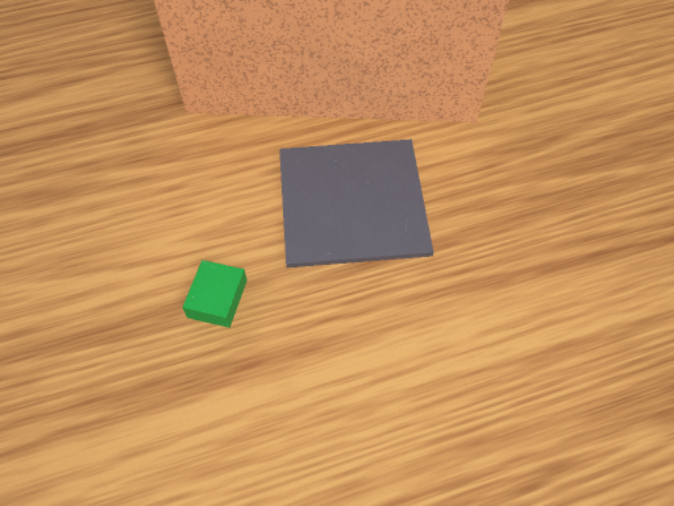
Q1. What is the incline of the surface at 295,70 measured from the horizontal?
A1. approx. 90 deg

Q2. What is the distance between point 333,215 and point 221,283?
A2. approx. 4.0 inches

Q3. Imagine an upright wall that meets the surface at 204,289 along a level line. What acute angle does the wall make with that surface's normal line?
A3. approx. 0 deg

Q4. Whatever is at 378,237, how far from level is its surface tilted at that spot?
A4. approx. 0 deg

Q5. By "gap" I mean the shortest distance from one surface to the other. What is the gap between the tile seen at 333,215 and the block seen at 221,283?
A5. approx. 1.2 inches

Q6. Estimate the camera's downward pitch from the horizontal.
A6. approx. 59 deg

